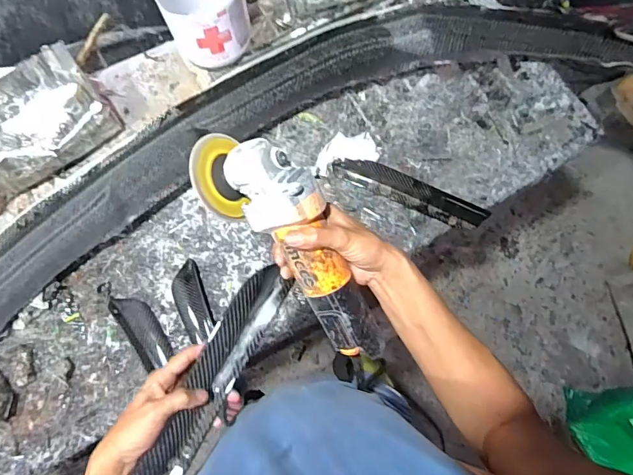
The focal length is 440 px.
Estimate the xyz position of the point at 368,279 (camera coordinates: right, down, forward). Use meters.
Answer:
(0.055, 0.045, 0.479)

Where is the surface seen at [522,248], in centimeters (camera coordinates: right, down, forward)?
(75.4, 3.9, 165.8)

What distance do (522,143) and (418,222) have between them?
0.823 feet

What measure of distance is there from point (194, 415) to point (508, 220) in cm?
148.6

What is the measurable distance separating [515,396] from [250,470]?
0.258 meters

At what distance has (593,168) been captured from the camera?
1.812 m

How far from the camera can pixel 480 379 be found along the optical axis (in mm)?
438

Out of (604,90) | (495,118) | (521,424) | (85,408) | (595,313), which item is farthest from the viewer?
(604,90)

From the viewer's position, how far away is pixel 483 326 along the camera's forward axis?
1579 mm

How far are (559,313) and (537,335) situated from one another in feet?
0.392

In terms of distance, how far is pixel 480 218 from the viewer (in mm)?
802

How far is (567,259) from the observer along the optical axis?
5.422 ft

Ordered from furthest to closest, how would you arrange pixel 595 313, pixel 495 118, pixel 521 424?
1. pixel 595 313
2. pixel 495 118
3. pixel 521 424

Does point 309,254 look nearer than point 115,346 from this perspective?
Yes

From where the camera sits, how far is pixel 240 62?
895mm

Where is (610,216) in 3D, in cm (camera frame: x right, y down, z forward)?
(114.3, -8.2, 177.8)

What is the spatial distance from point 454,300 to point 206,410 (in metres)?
1.285

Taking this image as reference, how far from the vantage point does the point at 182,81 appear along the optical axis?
87.6cm

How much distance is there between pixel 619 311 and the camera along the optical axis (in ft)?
5.014

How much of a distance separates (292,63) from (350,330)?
59.0 centimetres

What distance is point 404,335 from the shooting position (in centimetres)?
47.5

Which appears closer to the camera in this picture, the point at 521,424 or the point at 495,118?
the point at 521,424

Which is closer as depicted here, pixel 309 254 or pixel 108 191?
pixel 309 254
